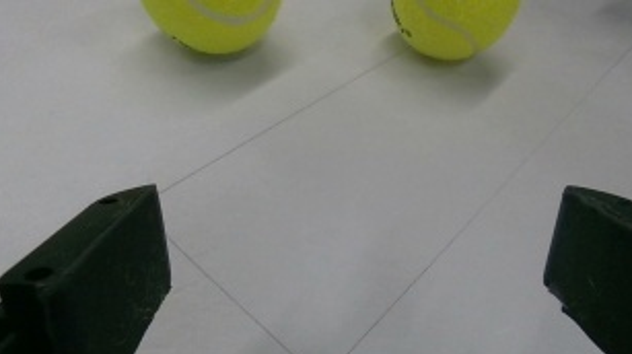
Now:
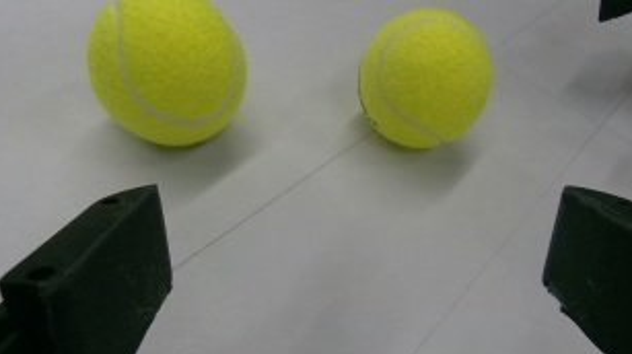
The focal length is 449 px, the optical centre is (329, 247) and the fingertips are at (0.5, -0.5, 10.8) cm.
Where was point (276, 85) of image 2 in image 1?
[310, 9]
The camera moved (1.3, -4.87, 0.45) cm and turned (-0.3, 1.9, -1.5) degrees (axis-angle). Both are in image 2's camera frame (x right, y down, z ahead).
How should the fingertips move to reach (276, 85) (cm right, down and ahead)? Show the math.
In image 1: (310, 9)
Lens distortion: small
With the camera's turn undone = (310, 9) rotated by (0.3, -1.9, 1.5) degrees = (301, 5)
Shift in y = 5 - 85 = -80 px
Pixels from centre = 5 - 247 = -242 px
Depth = (focal length * move down - pixels from centre * move ahead) / shift = (449 * (-4.87) - (-242) * 0.45) / (-80) = (-2186.63 - (-108.9)) / (-80) = -2077.73 / (-80) = 26.0 cm
Right of the camera = (x - centre x) * depth / focal length = (276 - 329) * 26.0 / 449 = -3.1 cm
Down from the camera = (y - centre y) * depth / focal length = (85 - 247) * 26.0 / 449 = -9.4 cm
From the fingertips = (right, down, depth) - fingertips = (-3.1, -9.4, 26.0) - (0.5, -0.5, 10.8) = (-3.6, -8.9, 15.2) cm
If I closed now, would that point be between the fingertips? no
